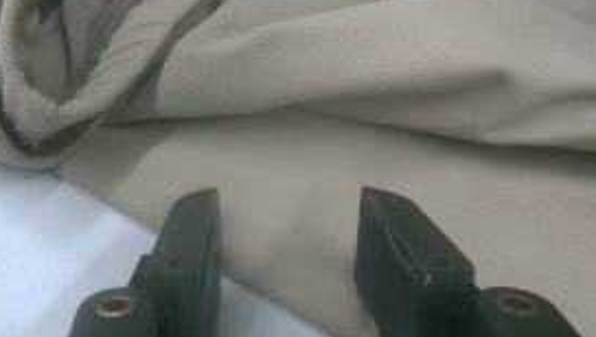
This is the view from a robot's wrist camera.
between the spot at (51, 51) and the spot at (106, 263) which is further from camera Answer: spot at (51, 51)
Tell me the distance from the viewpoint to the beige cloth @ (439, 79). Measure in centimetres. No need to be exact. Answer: 10
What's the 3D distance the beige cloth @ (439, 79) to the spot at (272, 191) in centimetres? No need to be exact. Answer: 4
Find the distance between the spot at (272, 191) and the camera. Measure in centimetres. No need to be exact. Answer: 11
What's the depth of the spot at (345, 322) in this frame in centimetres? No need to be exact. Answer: 10
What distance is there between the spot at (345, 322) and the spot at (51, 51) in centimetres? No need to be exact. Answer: 10
